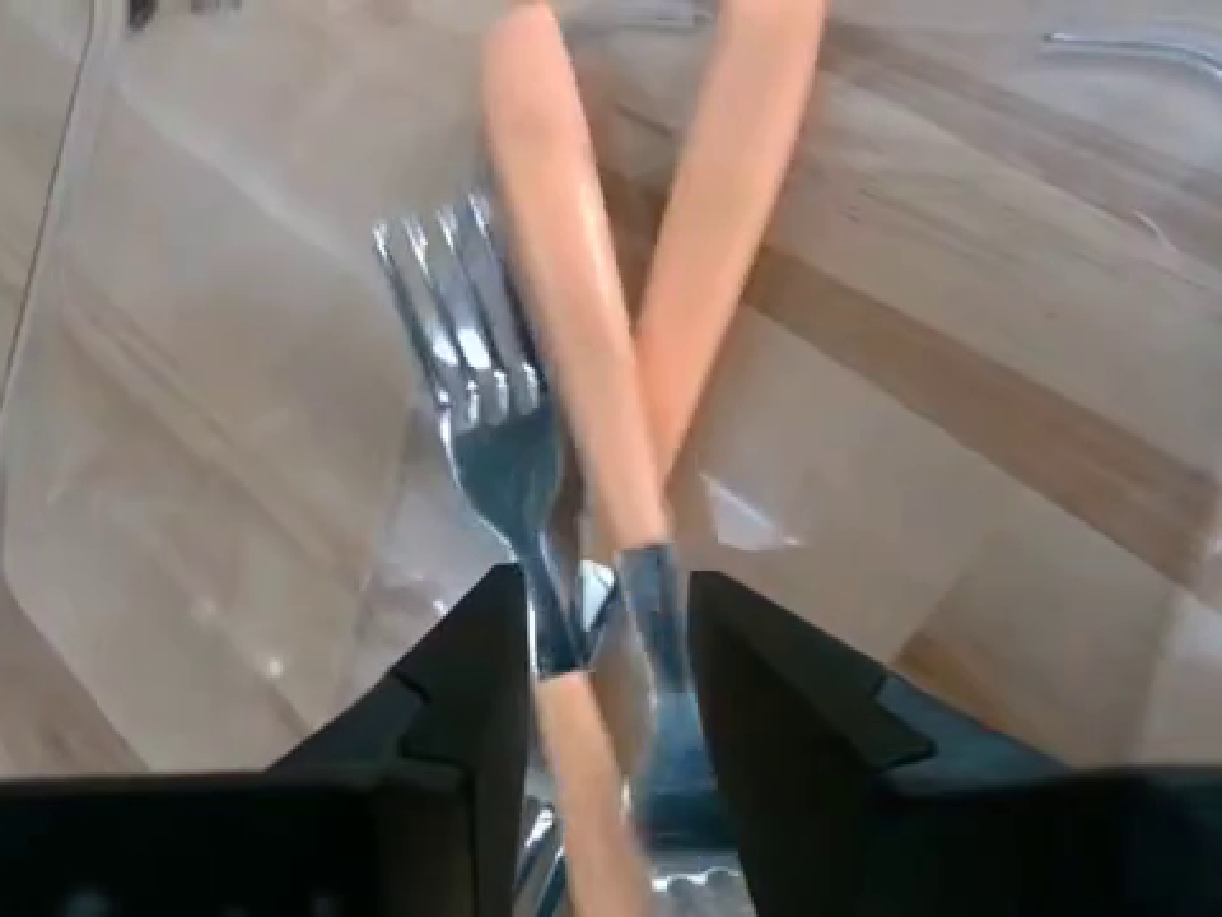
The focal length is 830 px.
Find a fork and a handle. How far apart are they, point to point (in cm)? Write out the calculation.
Fork: pixel (441, 263), depth ≈ 16.6 cm
Handle: pixel (543, 154), depth ≈ 14.1 cm
Gap in the image plane ≈ 2.4 cm
Depth gap = 16.6 - 14.1 = 2.5 cm
Straight-line distance = sqrt(gap in the image plane^2 + depth gap^2) = sqrt(2.4^2 + 2.5^2) = 3.5 cm
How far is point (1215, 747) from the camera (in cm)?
12.6
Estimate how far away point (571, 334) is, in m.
0.14
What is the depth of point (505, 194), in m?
0.15
